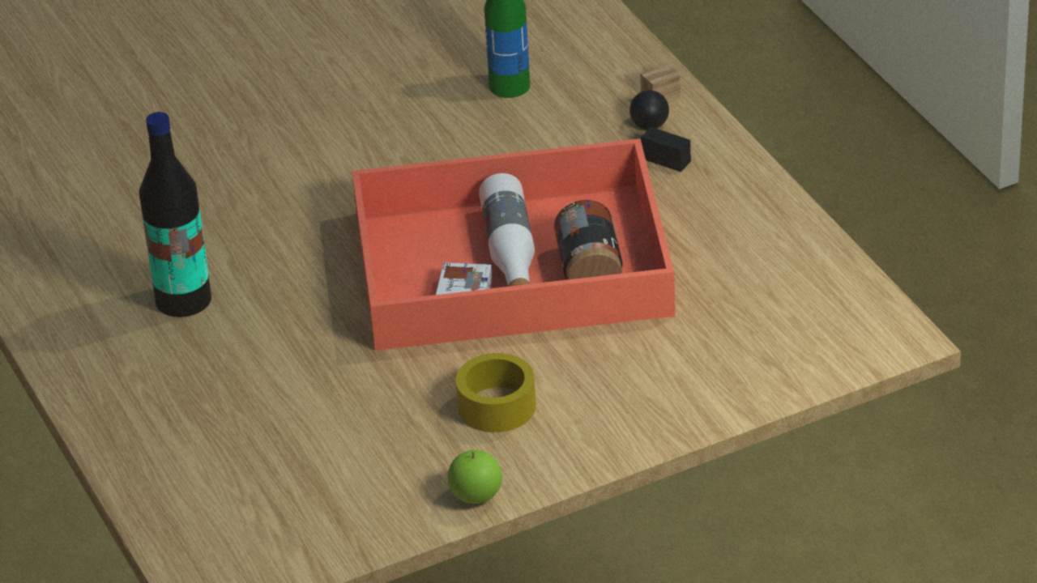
Question: What's the range from the camera to pixel (x=914, y=582)? Tell me briefly.
Answer: Around 5.17 metres.

Question: What is the distance between the block at (x=663, y=82) and the bottle at (x=507, y=227), measured point to point? Answer in a sentence.
Answer: I get 0.42 metres.

Question: Depth ordering question: the bottle at (x=507, y=227) in front of pixel (x=953, y=230) relative to the camera?
Answer: Yes.

